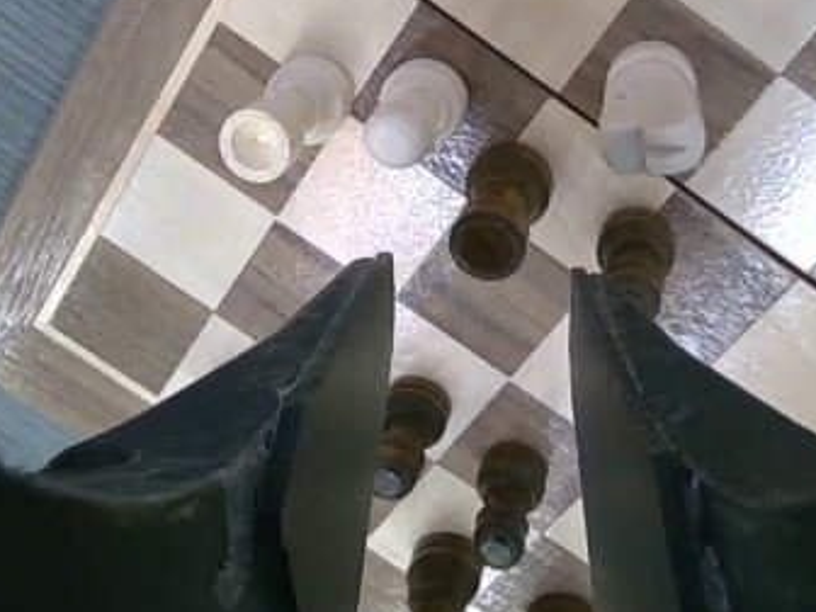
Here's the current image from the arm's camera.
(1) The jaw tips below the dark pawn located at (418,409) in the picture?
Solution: nope
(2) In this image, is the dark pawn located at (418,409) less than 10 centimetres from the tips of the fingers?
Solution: yep
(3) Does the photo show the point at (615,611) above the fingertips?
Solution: nope
